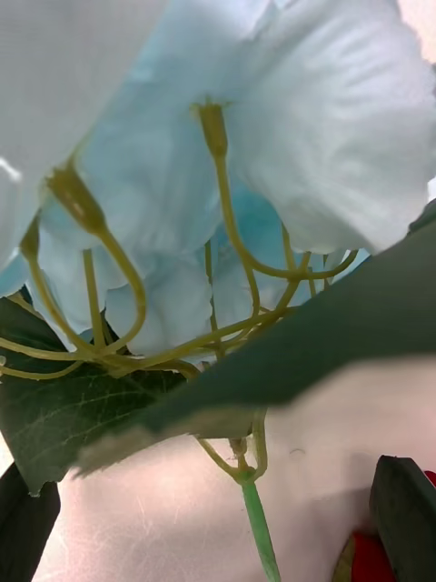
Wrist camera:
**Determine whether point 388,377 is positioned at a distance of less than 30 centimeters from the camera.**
Yes.

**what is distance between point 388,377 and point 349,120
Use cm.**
11.4 centimeters.

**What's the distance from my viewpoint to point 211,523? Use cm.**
13.1 centimeters.

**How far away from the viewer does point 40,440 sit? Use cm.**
8.8 centimeters.

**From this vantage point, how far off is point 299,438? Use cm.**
13.5 centimeters.

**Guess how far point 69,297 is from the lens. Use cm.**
7.6 centimeters.

